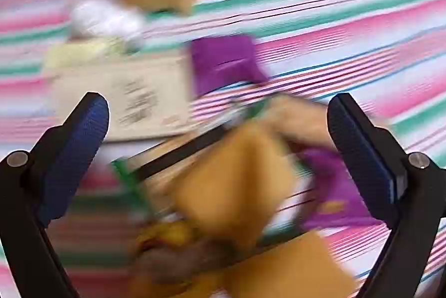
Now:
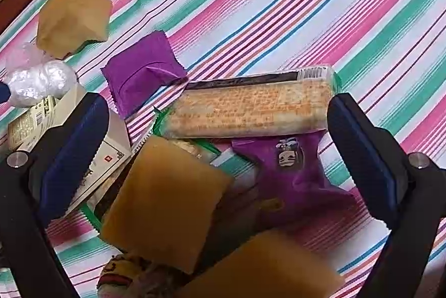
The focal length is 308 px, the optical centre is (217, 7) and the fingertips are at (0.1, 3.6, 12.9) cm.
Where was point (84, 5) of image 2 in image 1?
out of view
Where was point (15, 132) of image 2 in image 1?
[60, 55]
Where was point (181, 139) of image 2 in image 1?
[276, 133]
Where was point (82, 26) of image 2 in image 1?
out of view
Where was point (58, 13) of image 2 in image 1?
out of view
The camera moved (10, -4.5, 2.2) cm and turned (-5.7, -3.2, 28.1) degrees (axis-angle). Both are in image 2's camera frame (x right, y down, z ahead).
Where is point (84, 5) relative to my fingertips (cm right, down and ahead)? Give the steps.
Same point in image 1: out of view, so can't triangulate
Depth by eye ≈ 27.6 cm
Right of the camera ≈ -12.7 cm
Down from the camera ≈ -0.2 cm
From the fingertips = (right, down, depth) − fingertips = (-12.7, -0.2, 27.6) − (0.1, 3.6, 12.9) = (-12.8, -3.8, 14.7) cm
If I closed now, would that point be between the fingertips? no
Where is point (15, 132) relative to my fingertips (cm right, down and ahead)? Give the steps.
Same point in image 1: (60, 55)
Lens distortion: too large to triangulate
Depth by eye ≈ 23.5 cm
Right of the camera ≈ -19.7 cm
Down from the camera ≈ 12.2 cm
From the fingertips = (right, down, depth) − fingertips = (-19.7, 12.2, 23.5) − (0.1, 3.6, 12.9) = (-19.8, 8.6, 10.6) cm
If I closed now, would that point be between the fingertips? no
